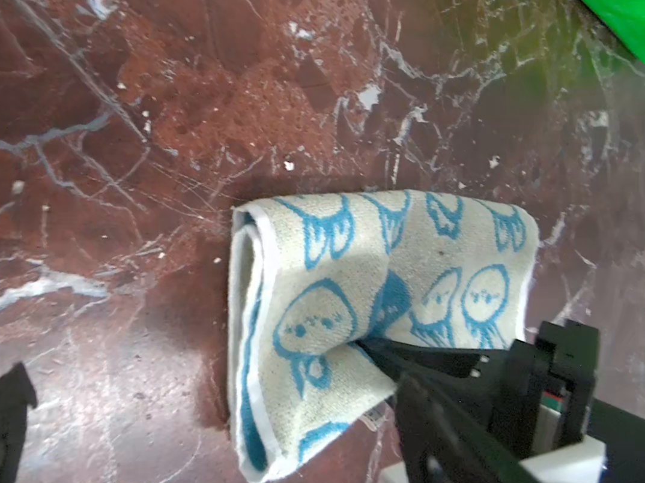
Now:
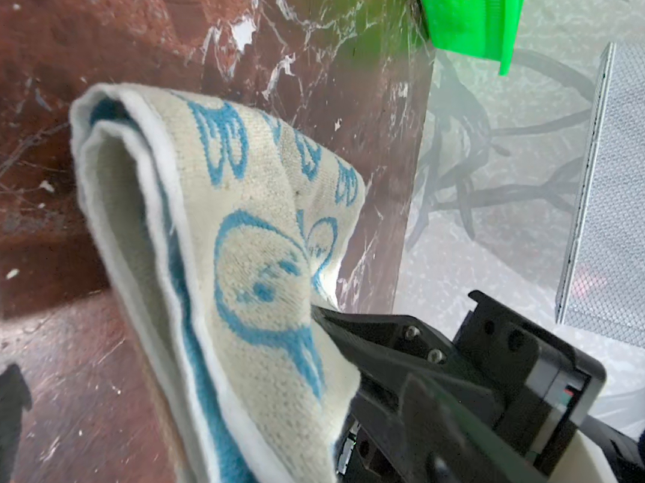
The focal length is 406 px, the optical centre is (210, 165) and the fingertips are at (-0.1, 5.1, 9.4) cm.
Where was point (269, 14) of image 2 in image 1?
[393, 77]
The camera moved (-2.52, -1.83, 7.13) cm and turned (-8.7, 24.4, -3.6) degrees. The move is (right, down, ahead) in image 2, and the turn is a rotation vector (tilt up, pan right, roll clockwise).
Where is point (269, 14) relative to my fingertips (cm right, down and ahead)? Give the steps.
Same point in image 1: (393, 77)
Lens distortion: small
Without the rotation = (393, 77) rotated by (8.7, -24.4, 3.6) degrees = (219, 27)
Disparity in x = 219 - 269 = -50 px
Pixels from centre = 219 - 210 = 9 px
Depth = (focal length · move right - pixels from centre · move ahead) / disparity = (406 · (-2.52) - 9 · 7.13) / (-50) = (-1023.12 - 64.17) / (-50) = -1087.29 / (-50) = 21.7 cm
Right of the camera ≈ 3.2 cm
Down from the camera ≈ -7.6 cm
Offset = (right, down, depth) - fingertips = (3.2, -7.6, 21.7) - (-0.1, 5.1, 9.4) = (3.3, -12.7, 12.3) cm
Would the fingertips close on that exact spot? no
